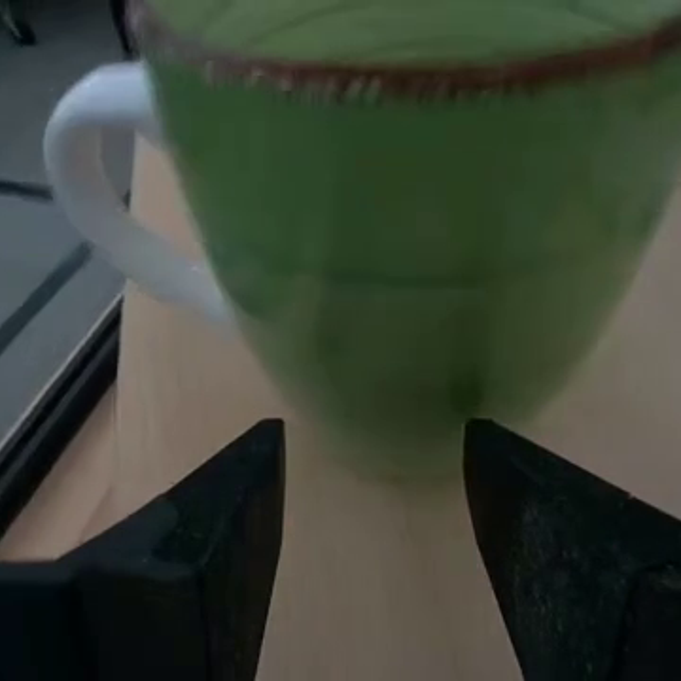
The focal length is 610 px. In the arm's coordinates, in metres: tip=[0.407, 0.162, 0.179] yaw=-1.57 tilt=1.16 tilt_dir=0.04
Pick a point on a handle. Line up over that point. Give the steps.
Handle: at (146, 265)
Spot straight below the gripper: (391, 525)
Offset right in the picture ≈ -0.051 m
Offset up in the picture ≈ 0.047 m
Picture right, in the arm's axes = (cos(yaw), sin(yaw)) = (cos(-1.57), sin(-1.57)) = (0.001, -1.000)
Picture up, in the arm's axes = (-sin(yaw), cos(yaw)) = (1.000, 0.001)
Move = offset right * picture right + offset up * picture up = -0.051 * (0.001, -1.000) + 0.047 * (1.000, 0.001) = (0.047, 0.051) m
Goal = tip + move = (0.407, 0.162) + (0.047, 0.051) = (0.454, 0.213) m
Distance to move = sqrt(0.047^2 + 0.051^2) = 0.069 m
Lined up already (within 0.02 m)? 0.069 >= 0.02, so no
